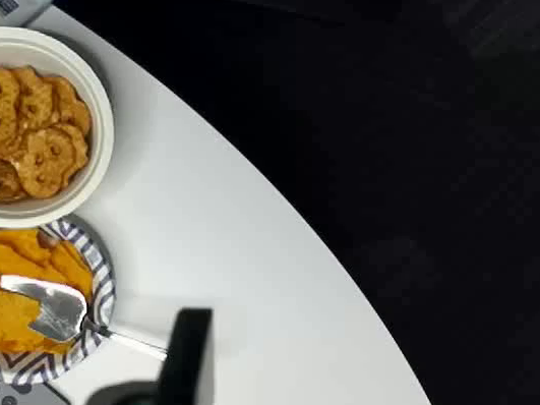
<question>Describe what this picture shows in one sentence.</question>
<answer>A curved white table holds a bowl of brown snacks with holes in them and a patterned bowl of orange food with a utensil in it, next to a dark area.</answer>
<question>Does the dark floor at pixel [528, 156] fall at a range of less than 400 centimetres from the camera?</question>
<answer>yes</answer>
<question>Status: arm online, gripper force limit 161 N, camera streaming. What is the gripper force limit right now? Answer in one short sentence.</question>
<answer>The gripper force limit is 161 N.</answer>
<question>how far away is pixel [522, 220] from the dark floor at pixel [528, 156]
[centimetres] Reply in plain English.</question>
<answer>Straight line: 13 centimetres.</answer>
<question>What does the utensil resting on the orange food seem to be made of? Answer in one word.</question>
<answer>Metal</answer>
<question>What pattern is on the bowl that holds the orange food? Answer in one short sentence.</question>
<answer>It has a dark blue-grey and white striped, zigzag-like pattern.</answer>
